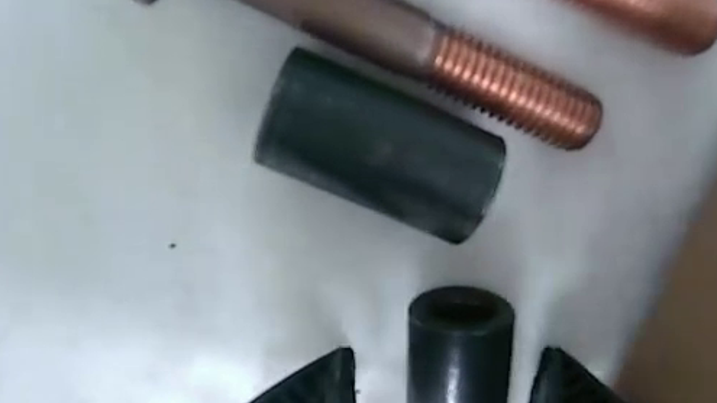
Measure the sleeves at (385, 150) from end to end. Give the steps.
Real span ≈ 4.3 cm
Opposite edges: (269, 101), (494, 197)
Span in pixels = √((494 − 269)² + (197 − 101)²) = 245 px
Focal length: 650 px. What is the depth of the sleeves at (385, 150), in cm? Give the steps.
Distance from the camera = focal length × real span ÷ span in pixels = 650 × 4.3 ÷ 245 = 11.4 cm
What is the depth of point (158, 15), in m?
0.116
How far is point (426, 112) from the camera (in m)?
0.116
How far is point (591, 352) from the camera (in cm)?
15.0
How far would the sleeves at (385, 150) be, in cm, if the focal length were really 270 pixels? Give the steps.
Distance from the camera = focal length × real span ÷ span in pixels = 270 × 4.3 ÷ 245 = 4.7 cm
